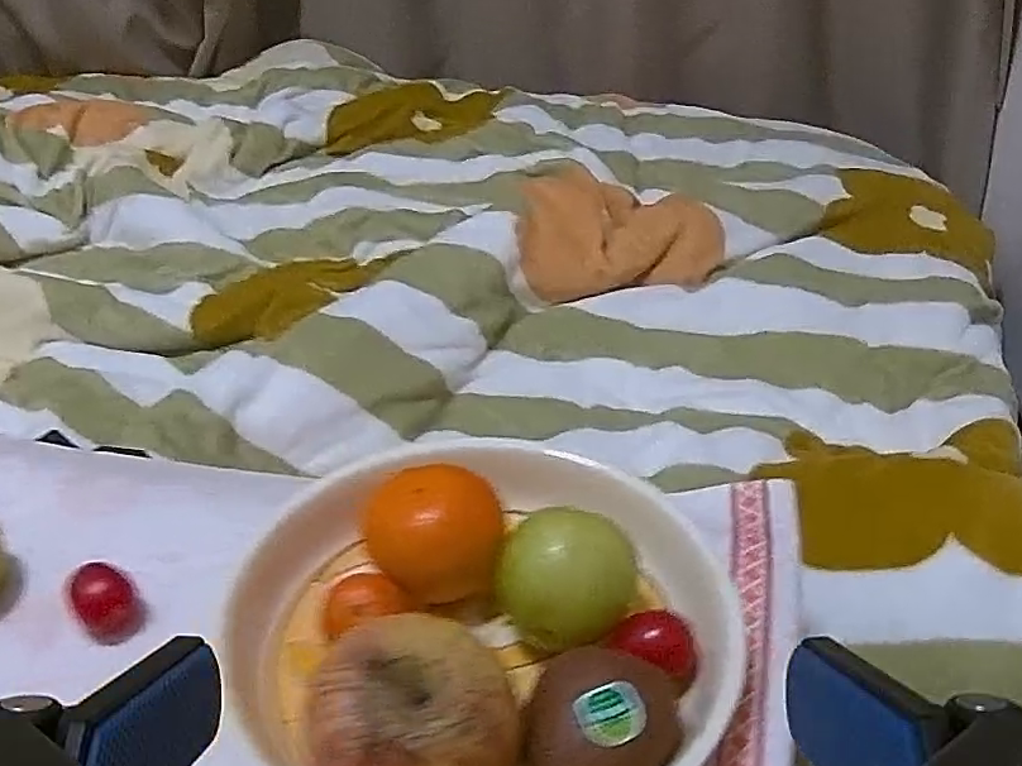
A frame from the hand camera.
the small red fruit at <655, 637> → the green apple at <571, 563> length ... 0.042 meters
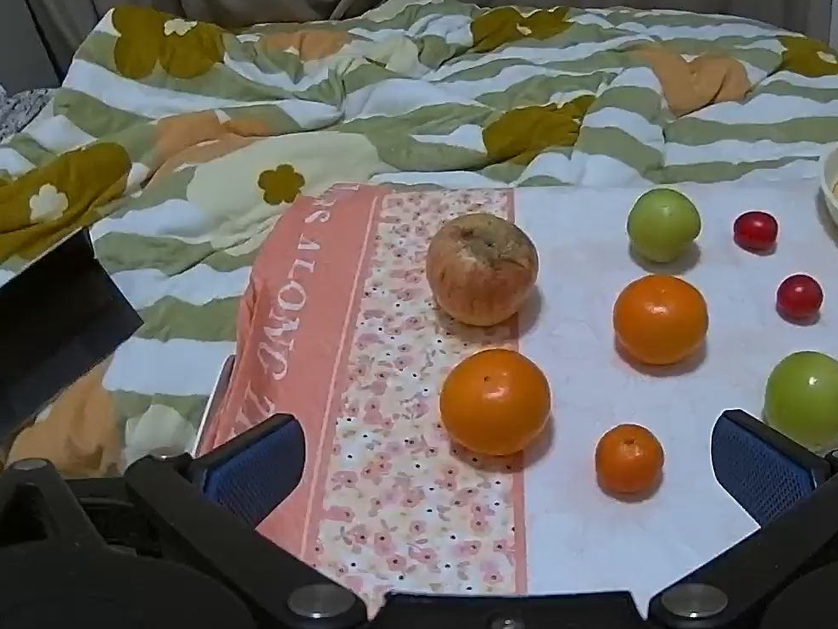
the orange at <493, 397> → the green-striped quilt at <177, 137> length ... 0.860 meters
